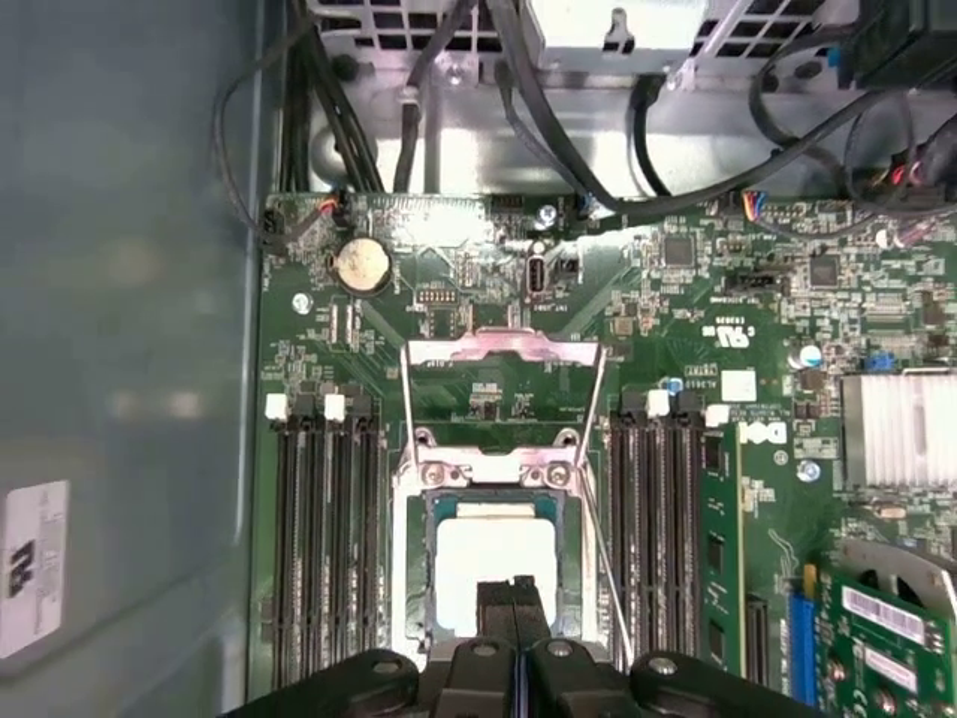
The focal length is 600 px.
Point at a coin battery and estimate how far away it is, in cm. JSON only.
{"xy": [361, 268], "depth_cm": 22.4}
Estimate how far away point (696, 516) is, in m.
0.219
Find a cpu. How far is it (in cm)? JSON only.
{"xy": [492, 558], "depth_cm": 21.3}
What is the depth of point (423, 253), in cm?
23.1
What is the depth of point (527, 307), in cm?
23.0
